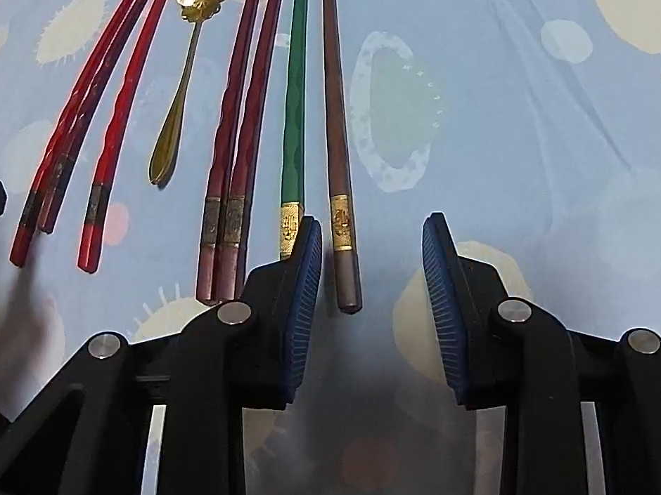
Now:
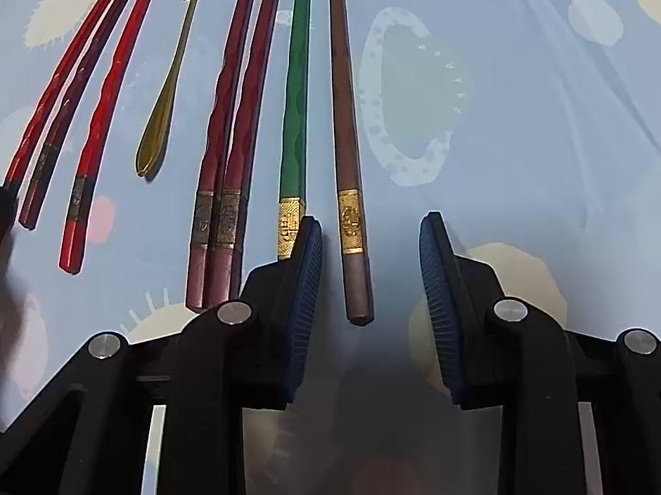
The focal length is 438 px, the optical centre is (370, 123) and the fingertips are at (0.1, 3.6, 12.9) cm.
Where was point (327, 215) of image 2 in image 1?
[323, 218]
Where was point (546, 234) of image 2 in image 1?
[515, 235]
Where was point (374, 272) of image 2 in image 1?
[361, 267]
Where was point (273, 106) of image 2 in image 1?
[274, 121]
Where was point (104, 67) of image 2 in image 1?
[116, 84]
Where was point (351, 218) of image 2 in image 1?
[342, 219]
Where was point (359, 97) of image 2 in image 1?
[350, 113]
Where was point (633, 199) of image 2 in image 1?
[596, 204]
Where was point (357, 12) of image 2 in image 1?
[348, 35]
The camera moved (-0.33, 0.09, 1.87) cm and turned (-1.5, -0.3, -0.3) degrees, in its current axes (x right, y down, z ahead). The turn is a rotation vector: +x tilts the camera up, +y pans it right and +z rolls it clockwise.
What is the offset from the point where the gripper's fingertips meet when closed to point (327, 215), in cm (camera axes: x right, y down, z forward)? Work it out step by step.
Match in image 1: (323, 218)
Lens distortion: small
With the camera's turn undone = (323, 218) rotated by (1.5, 0.3, 0.3) degrees = (325, 206)
Shift in y = 206 - 215 = -9 px, too small to triangulate
Depth ~ 13.1 cm
Right of the camera = (x - centre x) * depth / focal length = (327 - 370) * 13.1 / 438 = -1.3 cm
Down from the camera = (y - centre y) * depth / focal length = (215 - 123) * 13.1 / 438 = 2.8 cm
From the fingertips = (right, down, depth) - fingertips = (-1.3, 2.8, 13.1) - (0.1, 3.6, 12.9) = (-1.4, -0.8, 0.2) cm
Is that point where the fingertips would close? yes
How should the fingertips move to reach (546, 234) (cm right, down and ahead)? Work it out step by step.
Match in image 1: (515, 235)
Lens distortion: too large to triangulate
Depth ~ 11.9 cm
Right of the camera ~ 5.2 cm
Down from the camera ~ 3.3 cm
From the fingertips = (right, down, depth) - fingertips = (5.2, 3.3, 11.9) - (0.1, 3.6, 12.9) = (5.1, -0.3, -1.0) cm
Is that point where the fingertips would close? no
